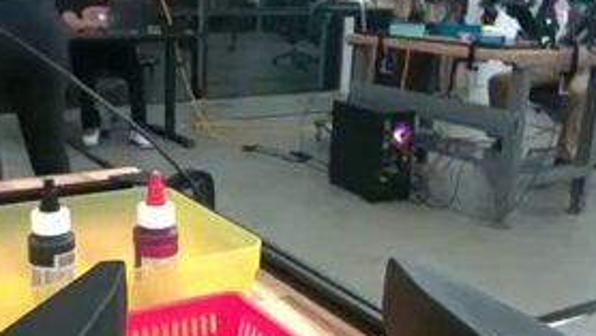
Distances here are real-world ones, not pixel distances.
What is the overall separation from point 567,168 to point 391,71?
96.0 centimetres

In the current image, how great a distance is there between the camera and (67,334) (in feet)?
0.246

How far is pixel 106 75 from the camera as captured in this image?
4.386 metres

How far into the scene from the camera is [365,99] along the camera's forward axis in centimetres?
356.8

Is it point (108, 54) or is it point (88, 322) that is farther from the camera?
point (108, 54)

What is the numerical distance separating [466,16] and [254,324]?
3.415 m

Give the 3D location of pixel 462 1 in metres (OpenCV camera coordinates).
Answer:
(0.795, -0.828, 3.579)

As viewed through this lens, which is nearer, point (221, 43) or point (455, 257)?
point (455, 257)

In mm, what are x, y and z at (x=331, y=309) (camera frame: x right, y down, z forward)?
(25, 116, 578)

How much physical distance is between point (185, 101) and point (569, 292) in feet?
10.031

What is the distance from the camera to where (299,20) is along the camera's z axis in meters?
5.327

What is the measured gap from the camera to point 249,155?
14.300 ft

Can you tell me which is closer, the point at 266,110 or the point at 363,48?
the point at 363,48

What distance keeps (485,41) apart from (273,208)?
1.227m

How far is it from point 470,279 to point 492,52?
3.332 ft

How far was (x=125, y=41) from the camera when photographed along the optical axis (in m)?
4.255

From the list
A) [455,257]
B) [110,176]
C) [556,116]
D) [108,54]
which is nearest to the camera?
[110,176]

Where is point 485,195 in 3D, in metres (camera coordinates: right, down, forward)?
(0.860, 0.130, 3.383)

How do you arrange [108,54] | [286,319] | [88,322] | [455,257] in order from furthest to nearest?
[108,54] > [455,257] > [286,319] > [88,322]

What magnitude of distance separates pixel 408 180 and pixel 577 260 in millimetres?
875

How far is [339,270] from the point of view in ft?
8.649

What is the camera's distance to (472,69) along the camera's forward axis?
11.163 ft

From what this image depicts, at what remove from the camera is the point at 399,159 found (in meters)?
3.459
